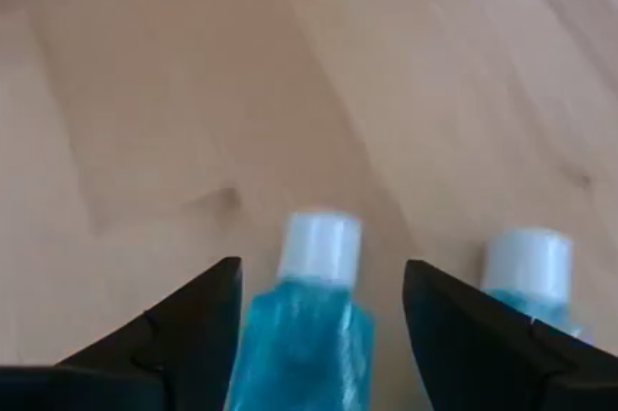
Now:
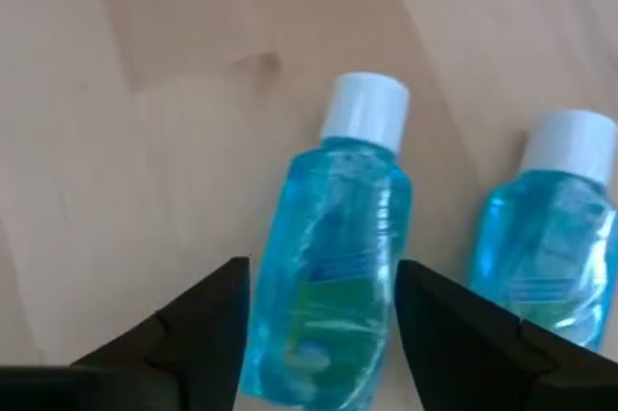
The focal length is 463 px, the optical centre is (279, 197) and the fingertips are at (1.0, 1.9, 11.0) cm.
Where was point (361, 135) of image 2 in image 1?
[317, 273]
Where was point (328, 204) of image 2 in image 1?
[289, 345]
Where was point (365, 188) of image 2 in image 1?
[325, 325]
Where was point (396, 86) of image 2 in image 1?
[346, 222]
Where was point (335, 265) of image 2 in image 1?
out of view
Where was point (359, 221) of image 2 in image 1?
[322, 359]
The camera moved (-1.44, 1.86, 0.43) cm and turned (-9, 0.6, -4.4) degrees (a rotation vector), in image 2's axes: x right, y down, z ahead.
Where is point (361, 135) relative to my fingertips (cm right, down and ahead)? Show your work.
In image 1: (317, 273)
Lens distortion: small
Without the rotation = (317, 273) rotated by (9, -0.6, 4.4) degrees = (309, 202)
Parallax in y = 202 - 135 = 67 px
Pixels from centre = 202 - 197 = 5 px
Depth = (focal length × move down - pixels from centre × move ahead) / parallax = (463 × 1.86 - 5 × 0.43) / 67 = (861.18 - 2.15) / 67 = 859.03 / 67 = 12.8 cm
Right of the camera = (x - centre x) × depth / focal length = (361 - 279) × 12.8 / 463 = 2.3 cm
Down from the camera = (y - centre y) × depth / focal length = (135 - 197) × 12.8 / 463 = -1.7 cm
From the fingertips = (right, down, depth) - fingertips = (2.3, -1.7, 12.8) - (1.0, 1.9, 11.0) = (1.3, -3.6, 1.8) cm
If I closed now, would that point be between the fingertips? no
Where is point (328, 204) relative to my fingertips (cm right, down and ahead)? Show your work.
In image 1: (289, 345)
Lens distortion: small
Without the rotation = (289, 345) rotated by (9, -0.6, 4.4) degrees = (276, 268)
Parallax in y = 268 - 204 = 64 px
Pixels from centre = 268 - 197 = 71 px
Depth = (focal length × move down - pixels from centre × move ahead) / parallax = (463 × 1.86 - 71 × 0.43) / 64 = (861.18 - 30.53) / 64 = 830.65 / 64 = 13.0 cm
Right of the camera = (x - centre x) × depth / focal length = (328 - 279) × 13.0 / 463 = 1.4 cm
Down from the camera = (y - centre y) × depth / focal length = (204 - 197) × 13.0 / 463 = 0.2 cm
From the fingertips = (right, down, depth) - fingertips = (1.4, 0.2, 13.0) - (1.0, 1.9, 11.0) = (0.4, -1.7, 2.0) cm
If I closed now, would that point be between the fingertips? no
